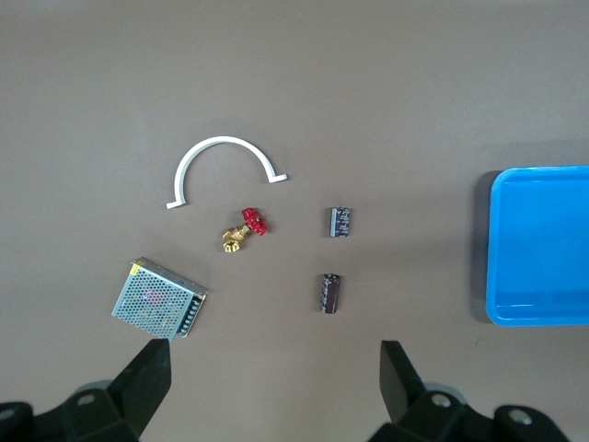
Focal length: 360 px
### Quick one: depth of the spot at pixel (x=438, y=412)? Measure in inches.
~3.9 inches

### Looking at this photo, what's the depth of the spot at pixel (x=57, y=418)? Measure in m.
~0.101 metres

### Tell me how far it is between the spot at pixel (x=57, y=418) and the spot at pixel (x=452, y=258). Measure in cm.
~61.0 centimetres

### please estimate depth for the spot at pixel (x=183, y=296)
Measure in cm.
~58.9 centimetres

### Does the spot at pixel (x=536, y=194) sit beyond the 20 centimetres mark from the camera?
yes

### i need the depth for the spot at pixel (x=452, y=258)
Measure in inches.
~24.1 inches

